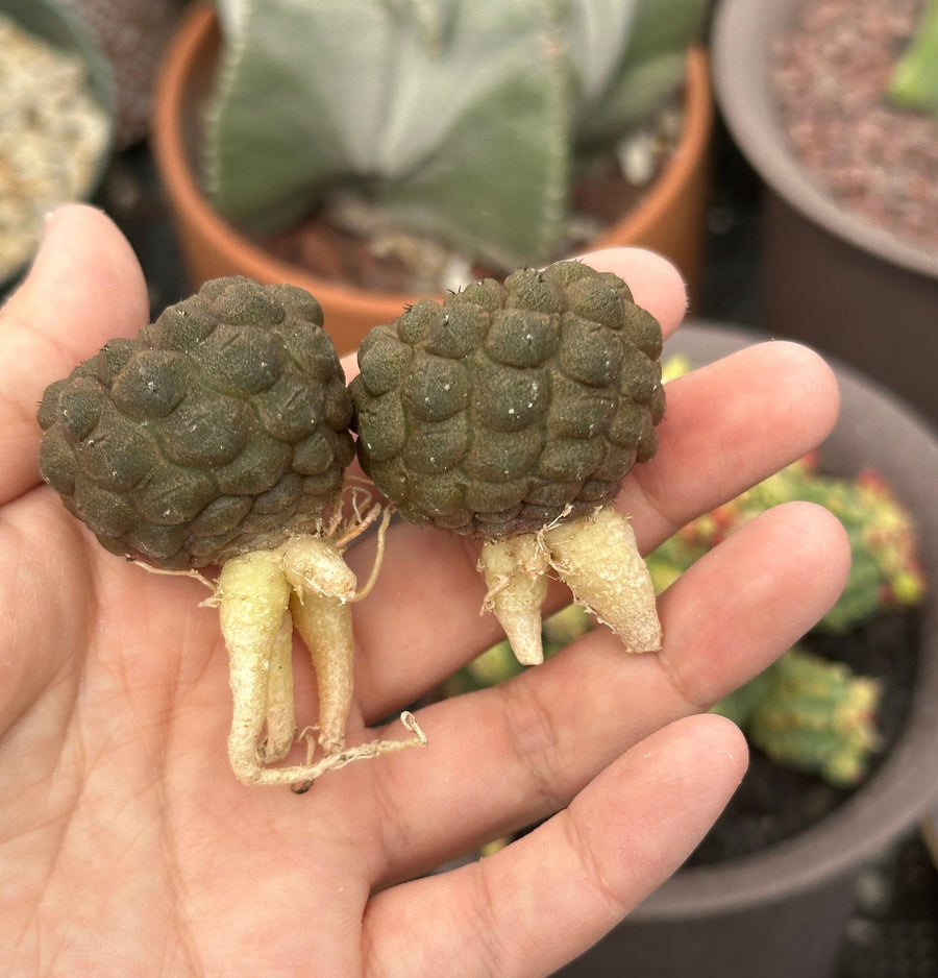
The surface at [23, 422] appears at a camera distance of 0.249 metres.
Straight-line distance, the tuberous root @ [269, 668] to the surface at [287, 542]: 0.018 metres.
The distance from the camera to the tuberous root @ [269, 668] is 0.243 metres.
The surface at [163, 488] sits 0.228 metres from the camera.
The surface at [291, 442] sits 0.232 metres from the camera.
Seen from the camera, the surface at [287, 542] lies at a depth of 0.241 metres.
